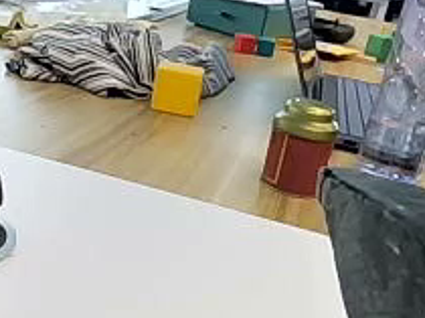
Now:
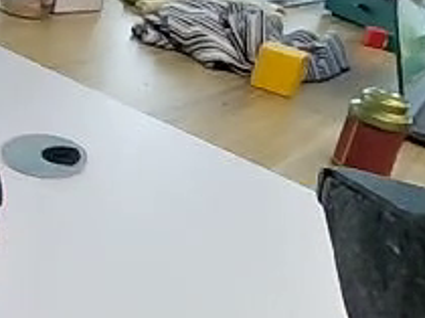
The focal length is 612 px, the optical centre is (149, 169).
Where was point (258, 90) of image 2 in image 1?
[160, 113]
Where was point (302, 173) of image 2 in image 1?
[238, 198]
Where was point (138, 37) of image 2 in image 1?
[16, 73]
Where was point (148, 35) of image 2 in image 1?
[27, 69]
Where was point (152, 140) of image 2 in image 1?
[75, 194]
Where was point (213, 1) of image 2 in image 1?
[89, 24]
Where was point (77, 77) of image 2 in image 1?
out of view
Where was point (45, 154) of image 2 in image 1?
out of view
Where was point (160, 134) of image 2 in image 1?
[82, 185]
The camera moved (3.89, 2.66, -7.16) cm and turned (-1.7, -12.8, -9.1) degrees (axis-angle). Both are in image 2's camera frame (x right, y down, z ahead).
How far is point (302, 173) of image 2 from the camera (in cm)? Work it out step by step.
Match in image 1: (238, 198)
Lens distortion: small
With the camera's turn undone = (238, 198) rotated by (1.7, 12.8, 9.1) degrees = (379, 207)
Shift in x = 379 - 302 = 77 px
Pixels from centre = 379 - 149 = 230 px
Depth = (focal length * move right - pixels from centre * move ahead) / shift = (612 * 3.89 - 230 * (-7.16)) / 77 = (2380.68 - (-1646.8)) / 77 = 4027.48 / 77 = 52.3 cm
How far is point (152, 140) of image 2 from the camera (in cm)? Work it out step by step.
Match in image 1: (75, 194)
Lens distortion: small
With the camera's turn undone = (75, 194) rotated by (1.7, 12.8, 9.1) degrees = (210, 175)
Shift in x = 210 - 152 = 58 px
Pixels from centre = 210 - 149 = 61 px
Depth = (focal length * move right - pixels from centre * move ahead) / shift = (612 * 3.89 - 61 * (-7.16)) / 58 = (2380.68 - (-436.76)) / 58 = 2817.44 / 58 = 48.6 cm
